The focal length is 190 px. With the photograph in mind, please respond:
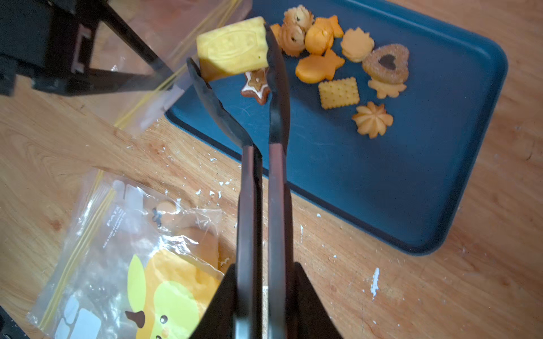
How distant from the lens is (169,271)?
0.643 ft

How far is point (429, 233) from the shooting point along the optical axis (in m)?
0.22

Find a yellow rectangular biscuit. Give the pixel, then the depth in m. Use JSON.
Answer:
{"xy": [232, 47], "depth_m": 0.124}

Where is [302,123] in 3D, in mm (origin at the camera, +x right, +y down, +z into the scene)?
(48, -52, 250)

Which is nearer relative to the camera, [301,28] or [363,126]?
[363,126]

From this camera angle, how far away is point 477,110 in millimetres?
234

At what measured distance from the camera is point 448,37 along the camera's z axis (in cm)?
25.2

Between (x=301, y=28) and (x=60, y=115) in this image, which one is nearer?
(x=301, y=28)

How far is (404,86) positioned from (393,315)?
0.25 m

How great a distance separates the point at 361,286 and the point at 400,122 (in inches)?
7.56

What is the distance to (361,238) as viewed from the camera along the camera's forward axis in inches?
8.95

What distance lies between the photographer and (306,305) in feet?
0.22

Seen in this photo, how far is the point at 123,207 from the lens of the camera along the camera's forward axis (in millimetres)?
229

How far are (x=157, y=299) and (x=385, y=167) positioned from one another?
0.29 m

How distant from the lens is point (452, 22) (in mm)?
258

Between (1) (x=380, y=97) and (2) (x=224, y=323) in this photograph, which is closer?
(2) (x=224, y=323)

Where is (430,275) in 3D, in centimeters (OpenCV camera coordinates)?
(18.7, 11.7, 21.5)

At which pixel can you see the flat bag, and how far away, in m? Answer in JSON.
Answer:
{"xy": [88, 249], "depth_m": 0.227}

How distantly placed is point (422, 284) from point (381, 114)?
188 mm
